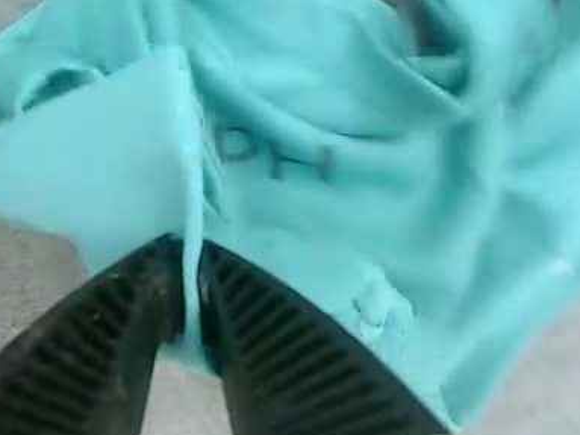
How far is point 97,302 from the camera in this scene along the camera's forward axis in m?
0.11

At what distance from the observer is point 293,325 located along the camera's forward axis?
10.8 cm

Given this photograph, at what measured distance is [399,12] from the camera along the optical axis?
0.628 feet

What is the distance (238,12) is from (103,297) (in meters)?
0.09

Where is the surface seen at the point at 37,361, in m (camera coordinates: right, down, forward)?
(-0.035, 0.020, 0.096)

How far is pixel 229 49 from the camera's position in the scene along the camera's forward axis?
6.75 inches

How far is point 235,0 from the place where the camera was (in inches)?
6.55

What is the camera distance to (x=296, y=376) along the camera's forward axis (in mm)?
98

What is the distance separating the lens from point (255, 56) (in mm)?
174

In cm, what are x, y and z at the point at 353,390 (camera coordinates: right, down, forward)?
(0.8, 2.3, 9.6)

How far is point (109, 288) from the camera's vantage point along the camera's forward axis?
0.371ft

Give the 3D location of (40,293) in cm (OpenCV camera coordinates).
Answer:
(-8.3, 2.5, 22.6)

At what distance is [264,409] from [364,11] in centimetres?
11.8

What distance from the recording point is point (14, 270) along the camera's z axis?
0.22 metres
